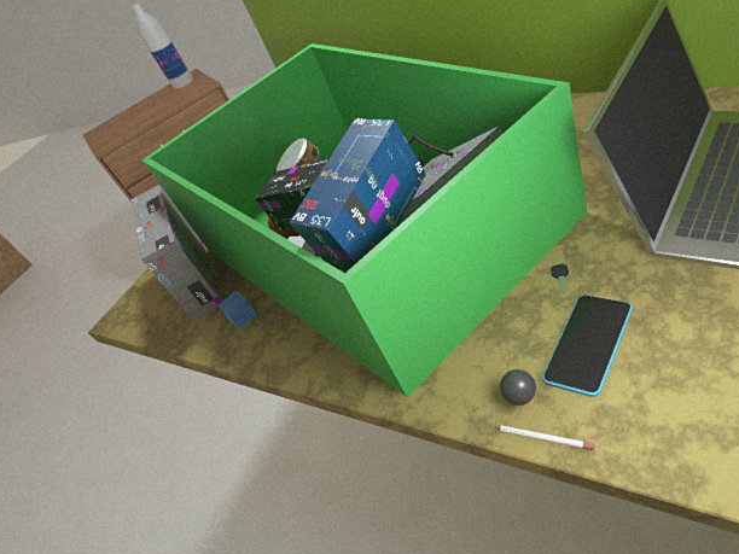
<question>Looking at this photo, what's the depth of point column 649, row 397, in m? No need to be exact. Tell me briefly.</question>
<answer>I'd say 0.65 meters.</answer>
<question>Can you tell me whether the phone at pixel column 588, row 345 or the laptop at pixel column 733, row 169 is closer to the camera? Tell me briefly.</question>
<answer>Closer: the phone</answer>
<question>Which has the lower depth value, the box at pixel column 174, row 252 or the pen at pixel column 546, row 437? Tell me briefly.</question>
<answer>That would be the pen.</answer>
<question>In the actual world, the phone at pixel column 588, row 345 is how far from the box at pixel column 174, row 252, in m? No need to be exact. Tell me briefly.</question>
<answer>Around 0.64 meters.</answer>
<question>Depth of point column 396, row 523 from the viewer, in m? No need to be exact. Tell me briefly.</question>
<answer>That's 1.55 meters.</answer>
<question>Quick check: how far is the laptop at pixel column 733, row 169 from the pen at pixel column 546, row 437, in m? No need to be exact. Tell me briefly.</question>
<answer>Best guess: 0.50 meters.</answer>
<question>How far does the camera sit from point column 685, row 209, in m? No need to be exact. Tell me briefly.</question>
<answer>The depth is 0.80 meters.</answer>
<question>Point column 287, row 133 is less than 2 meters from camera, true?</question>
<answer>yes</answer>
